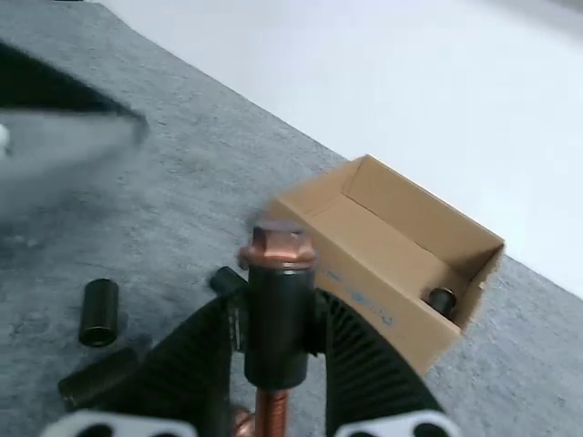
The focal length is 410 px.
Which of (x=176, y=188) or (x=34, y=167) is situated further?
(x=176, y=188)

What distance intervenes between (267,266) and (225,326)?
1.8 cm

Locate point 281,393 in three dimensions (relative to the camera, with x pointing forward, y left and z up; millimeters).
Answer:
(113, 6, -48)

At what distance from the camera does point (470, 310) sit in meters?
0.271

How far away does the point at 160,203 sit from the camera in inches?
12.65

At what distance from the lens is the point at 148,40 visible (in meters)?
0.588

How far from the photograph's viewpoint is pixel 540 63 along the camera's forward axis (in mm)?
370

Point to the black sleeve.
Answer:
(278, 319)

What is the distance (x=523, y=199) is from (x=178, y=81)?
41.7cm

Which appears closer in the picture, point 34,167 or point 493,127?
point 34,167

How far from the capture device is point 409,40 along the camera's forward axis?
1.374 feet

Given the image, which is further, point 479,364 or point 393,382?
point 479,364

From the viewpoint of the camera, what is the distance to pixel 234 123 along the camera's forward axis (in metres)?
0.475

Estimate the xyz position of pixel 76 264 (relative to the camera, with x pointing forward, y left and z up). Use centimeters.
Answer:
(25.2, 13.8, -2.8)

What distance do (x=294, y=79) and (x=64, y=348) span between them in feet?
1.272

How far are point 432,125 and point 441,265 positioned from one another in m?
0.153

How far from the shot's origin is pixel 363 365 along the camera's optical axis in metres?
0.091

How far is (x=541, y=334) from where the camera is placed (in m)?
0.351
